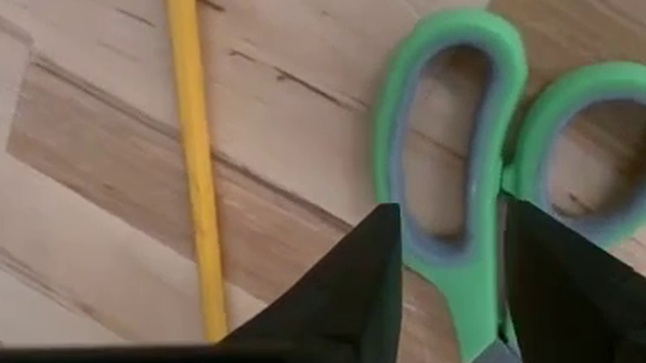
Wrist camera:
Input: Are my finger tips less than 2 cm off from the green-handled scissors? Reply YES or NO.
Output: NO.
